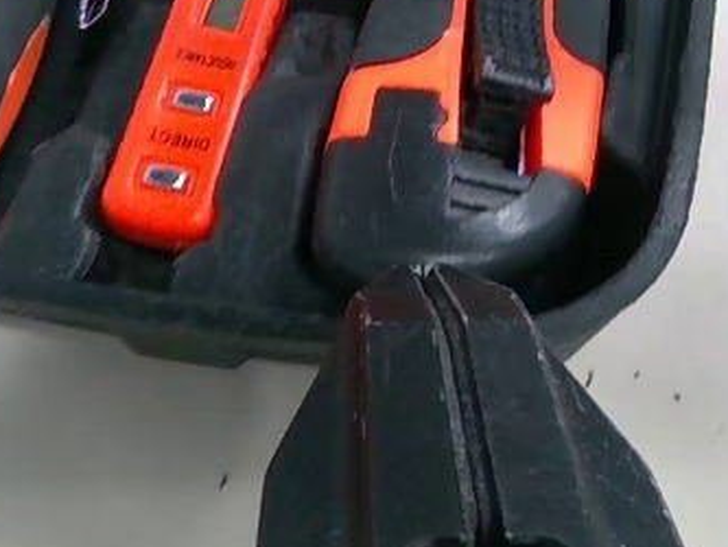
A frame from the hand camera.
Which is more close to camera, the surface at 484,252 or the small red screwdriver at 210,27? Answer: the surface at 484,252
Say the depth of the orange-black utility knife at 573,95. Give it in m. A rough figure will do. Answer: Somewhere near 0.12 m.
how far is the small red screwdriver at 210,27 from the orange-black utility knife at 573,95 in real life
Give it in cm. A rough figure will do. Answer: Close to 6 cm.
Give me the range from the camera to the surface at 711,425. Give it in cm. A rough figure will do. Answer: 12 cm or so.
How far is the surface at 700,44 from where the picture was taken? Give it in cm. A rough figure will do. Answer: The camera is 13 cm from the surface at 700,44.
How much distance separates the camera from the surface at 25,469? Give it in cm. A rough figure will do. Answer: I'd estimate 11 cm.
